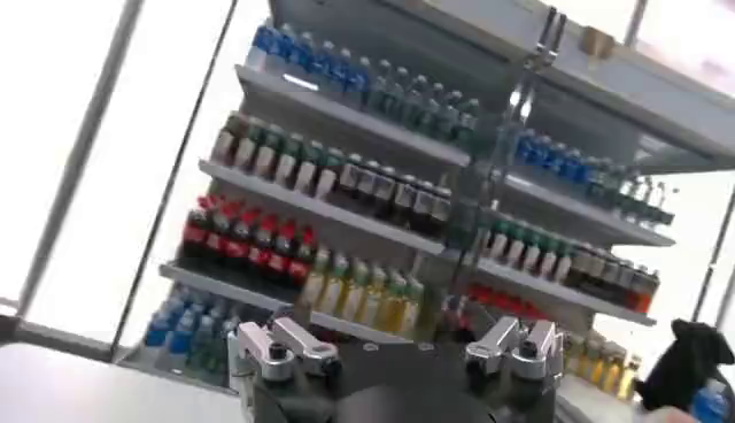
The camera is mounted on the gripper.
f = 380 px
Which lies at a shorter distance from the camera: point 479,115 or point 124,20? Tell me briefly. Point 479,115 sits closer.
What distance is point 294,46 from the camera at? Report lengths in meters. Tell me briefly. Roughly 1.33 metres from the viewpoint.
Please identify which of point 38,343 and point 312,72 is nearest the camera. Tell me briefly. Point 312,72 is closest.
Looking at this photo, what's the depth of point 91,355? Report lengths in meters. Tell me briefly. Depth: 1.72 metres.
